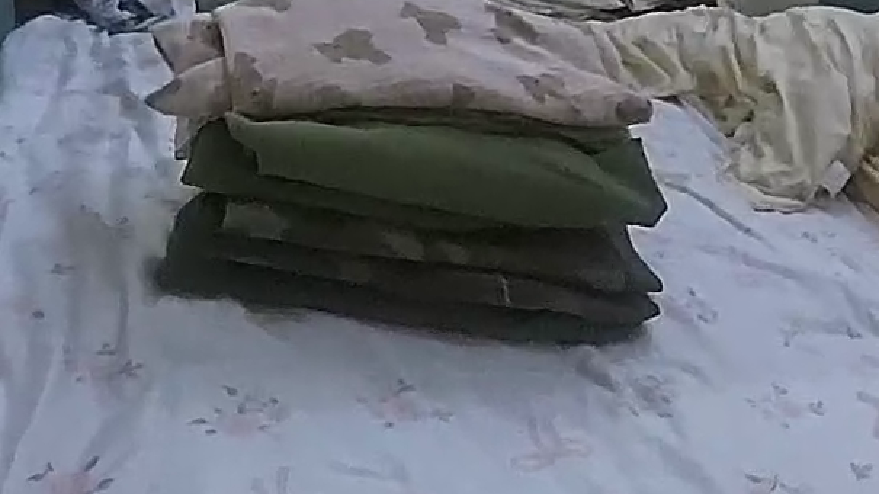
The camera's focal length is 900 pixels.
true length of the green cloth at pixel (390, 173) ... 30.1 cm
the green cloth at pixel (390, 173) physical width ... 6.3 cm
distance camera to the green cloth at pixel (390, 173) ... 51.8 cm
